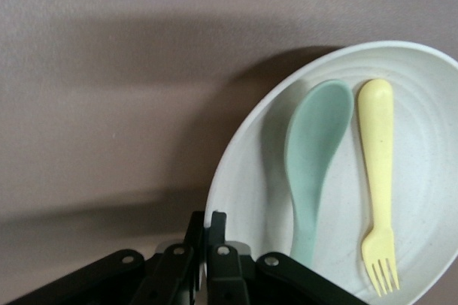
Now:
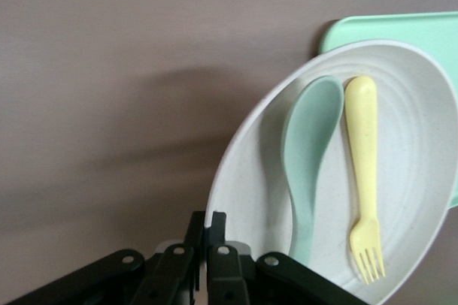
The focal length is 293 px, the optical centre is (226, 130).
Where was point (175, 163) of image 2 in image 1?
out of view
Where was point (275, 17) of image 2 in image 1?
out of view
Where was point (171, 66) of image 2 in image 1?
out of view
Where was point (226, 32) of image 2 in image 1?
out of view
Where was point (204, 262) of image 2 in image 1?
on the gripper
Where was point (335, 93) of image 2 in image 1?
moved
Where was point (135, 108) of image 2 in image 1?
out of view
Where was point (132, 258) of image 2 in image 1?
on the gripper
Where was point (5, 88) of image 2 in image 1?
out of view
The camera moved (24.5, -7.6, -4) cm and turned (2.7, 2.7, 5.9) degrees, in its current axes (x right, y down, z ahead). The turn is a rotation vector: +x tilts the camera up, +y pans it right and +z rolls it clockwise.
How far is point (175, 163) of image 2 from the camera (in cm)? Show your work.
Match in image 1: out of view, so can't triangulate
Depth ≈ 26.7 cm
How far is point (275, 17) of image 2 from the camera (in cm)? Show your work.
Match in image 1: out of view, so can't triangulate
Depth ≈ 27.3 cm
